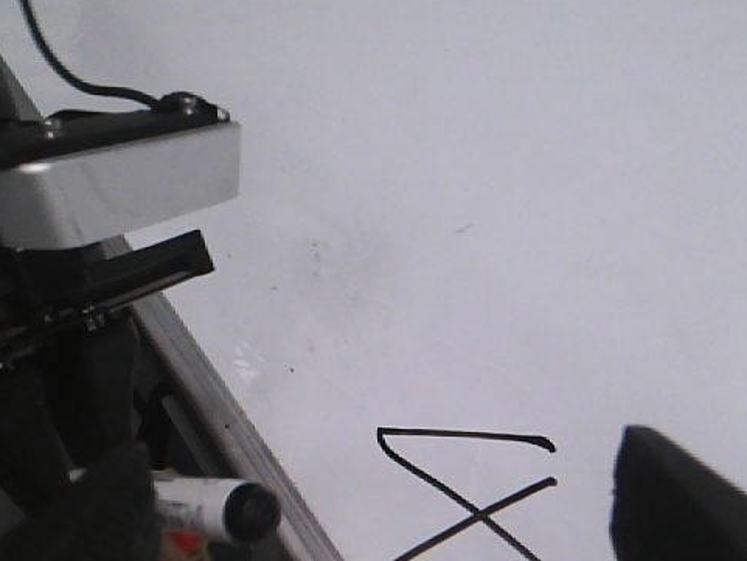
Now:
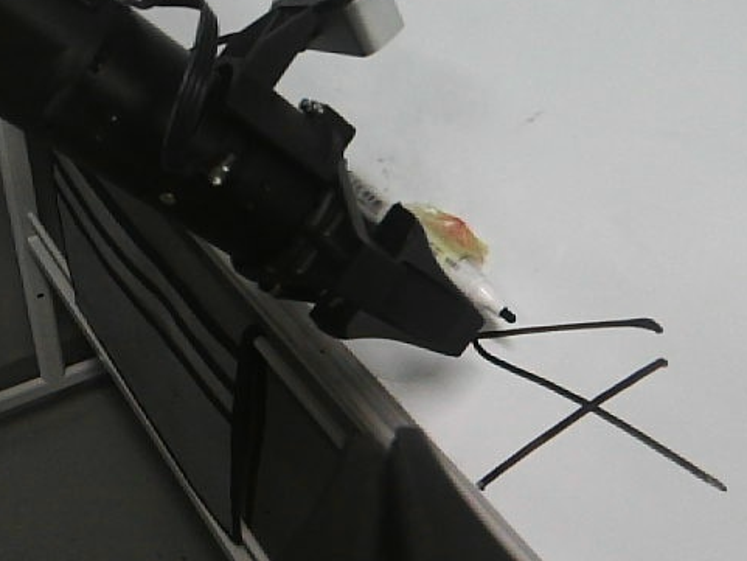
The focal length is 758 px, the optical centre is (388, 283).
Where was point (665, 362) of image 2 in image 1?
[554, 482]
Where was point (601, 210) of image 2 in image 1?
[514, 327]
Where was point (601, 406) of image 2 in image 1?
[491, 516]
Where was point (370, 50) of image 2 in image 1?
moved
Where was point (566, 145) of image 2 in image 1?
[489, 260]
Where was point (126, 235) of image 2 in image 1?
hidden
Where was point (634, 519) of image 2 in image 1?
out of view
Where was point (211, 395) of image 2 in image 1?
hidden
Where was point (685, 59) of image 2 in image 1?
[603, 200]
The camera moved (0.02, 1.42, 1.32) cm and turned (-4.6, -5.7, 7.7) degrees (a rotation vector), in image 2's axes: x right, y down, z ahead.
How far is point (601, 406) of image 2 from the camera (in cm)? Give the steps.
Match in image 1: (491, 516)
Lens distortion: small
Without the rotation = (491, 516) rotated by (4.6, 5.7, -7.7) degrees = (592, 434)
Disparity in y = 434 − 406 = 28 px
Pixels from centre = 434 − 283 = 151 px
Depth = (focal length × move down − pixels from centre × move ahead) ÷ disparity = (758 × 1.42 − 151 × 1.32) ÷ 28 = (1076.36 − 199.32) ÷ 28 = 877.04 ÷ 28 = 31.3 cm
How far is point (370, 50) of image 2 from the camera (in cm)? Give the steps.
Match in image 1: it moved, so can't triangulate
Depth ≈ 27.6 cm
